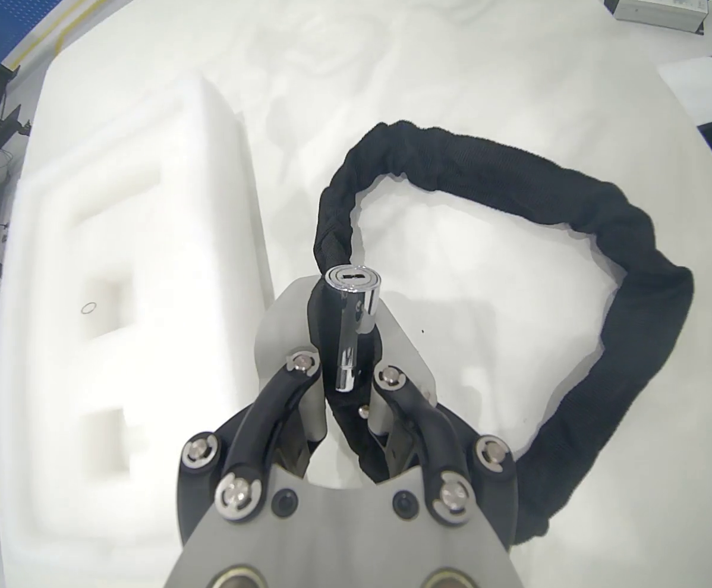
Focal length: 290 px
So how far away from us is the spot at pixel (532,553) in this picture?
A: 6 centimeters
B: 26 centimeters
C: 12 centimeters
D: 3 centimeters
C

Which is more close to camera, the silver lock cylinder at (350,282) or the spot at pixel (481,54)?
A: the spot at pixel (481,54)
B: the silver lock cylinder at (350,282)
B

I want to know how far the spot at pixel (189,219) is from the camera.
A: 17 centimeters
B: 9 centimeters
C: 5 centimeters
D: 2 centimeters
A

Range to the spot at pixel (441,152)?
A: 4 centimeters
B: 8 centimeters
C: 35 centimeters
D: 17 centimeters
D

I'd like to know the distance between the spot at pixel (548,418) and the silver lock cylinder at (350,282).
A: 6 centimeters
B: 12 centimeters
B

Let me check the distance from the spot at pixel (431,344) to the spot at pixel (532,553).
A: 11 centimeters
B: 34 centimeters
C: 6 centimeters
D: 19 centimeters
A

